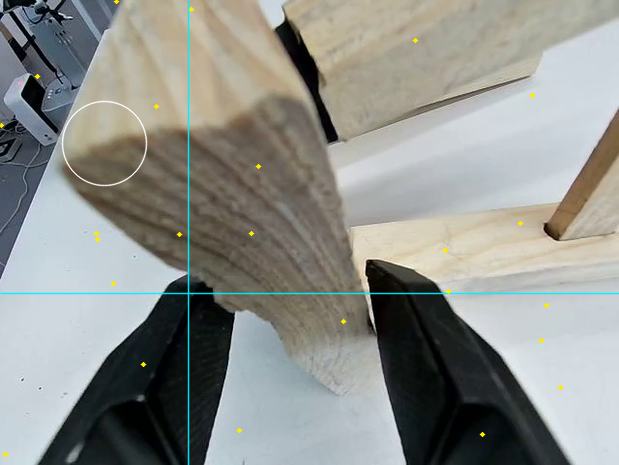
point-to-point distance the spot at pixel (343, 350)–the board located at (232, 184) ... 0.066 m
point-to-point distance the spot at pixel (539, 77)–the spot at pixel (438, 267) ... 0.236 m
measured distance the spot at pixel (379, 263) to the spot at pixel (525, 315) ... 0.096 m
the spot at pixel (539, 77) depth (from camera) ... 0.245 m
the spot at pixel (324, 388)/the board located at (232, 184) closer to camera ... the board located at (232, 184)
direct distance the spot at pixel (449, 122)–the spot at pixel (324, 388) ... 0.218 m
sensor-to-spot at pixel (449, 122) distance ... 0.232 m
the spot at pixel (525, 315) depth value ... 0.135 m
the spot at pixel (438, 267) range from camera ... 0.129 m
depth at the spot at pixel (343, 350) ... 0.093 m
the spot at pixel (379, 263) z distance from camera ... 0.086 m
